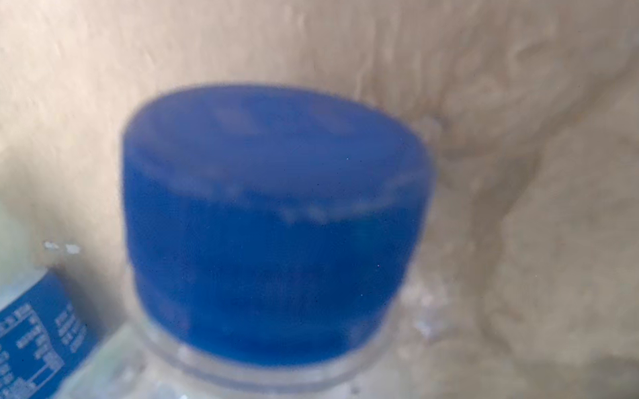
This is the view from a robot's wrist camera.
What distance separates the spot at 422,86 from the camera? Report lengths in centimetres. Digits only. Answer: 7.0
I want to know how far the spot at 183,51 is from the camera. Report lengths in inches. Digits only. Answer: 3.2
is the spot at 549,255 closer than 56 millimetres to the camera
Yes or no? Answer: No.
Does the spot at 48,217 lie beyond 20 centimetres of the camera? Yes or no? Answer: No.
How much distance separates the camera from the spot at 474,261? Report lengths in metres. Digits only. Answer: 0.076
